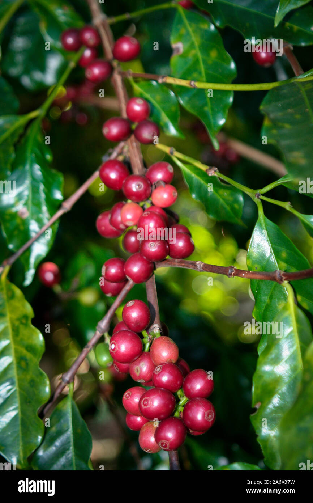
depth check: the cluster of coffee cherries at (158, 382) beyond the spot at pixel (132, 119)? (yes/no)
No.

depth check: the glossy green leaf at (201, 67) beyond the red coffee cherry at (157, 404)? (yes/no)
Yes.

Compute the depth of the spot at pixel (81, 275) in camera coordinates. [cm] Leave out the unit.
34.1

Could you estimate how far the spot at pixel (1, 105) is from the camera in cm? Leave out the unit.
31.4

